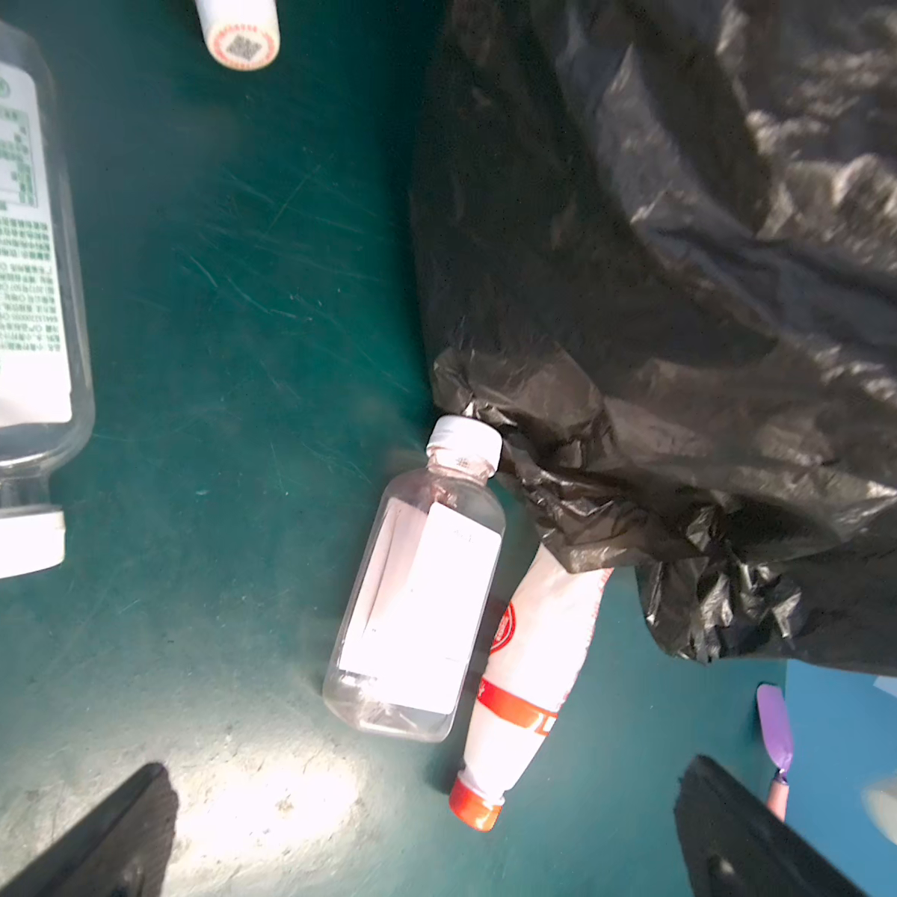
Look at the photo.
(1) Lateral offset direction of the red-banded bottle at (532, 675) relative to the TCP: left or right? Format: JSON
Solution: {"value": "right"}
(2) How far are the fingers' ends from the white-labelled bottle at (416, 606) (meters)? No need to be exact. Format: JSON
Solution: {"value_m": 0.15}
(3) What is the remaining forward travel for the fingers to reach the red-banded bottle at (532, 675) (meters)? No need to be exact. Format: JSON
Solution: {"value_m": 0.15}
